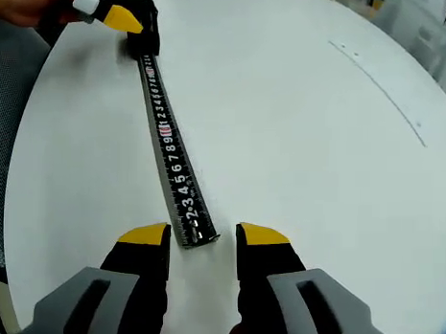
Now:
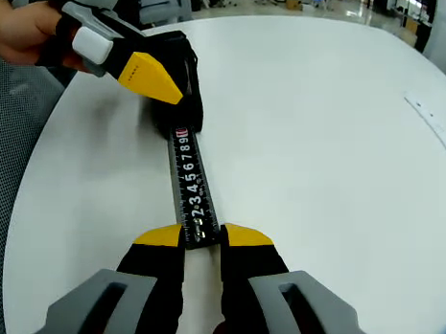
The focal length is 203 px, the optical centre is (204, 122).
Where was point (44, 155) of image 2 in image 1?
[43, 90]
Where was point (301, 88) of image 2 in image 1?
[236, 32]
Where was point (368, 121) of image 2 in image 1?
[288, 51]
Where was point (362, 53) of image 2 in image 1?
[299, 13]
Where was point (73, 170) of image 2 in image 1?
[70, 91]
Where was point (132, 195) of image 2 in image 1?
[116, 93]
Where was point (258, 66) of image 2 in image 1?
[205, 21]
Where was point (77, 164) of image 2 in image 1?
[73, 87]
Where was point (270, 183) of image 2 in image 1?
[207, 78]
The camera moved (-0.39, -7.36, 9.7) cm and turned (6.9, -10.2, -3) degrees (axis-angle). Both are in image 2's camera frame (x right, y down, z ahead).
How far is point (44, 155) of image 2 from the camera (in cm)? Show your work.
Same point in image 1: (43, 90)
Lens distortion: too large to triangulate
Estimated depth ≈ 19.7 cm
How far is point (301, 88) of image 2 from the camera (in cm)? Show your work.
Same point in image 1: (236, 32)
Lens distortion: too large to triangulate
Estimated depth ≈ 25.4 cm
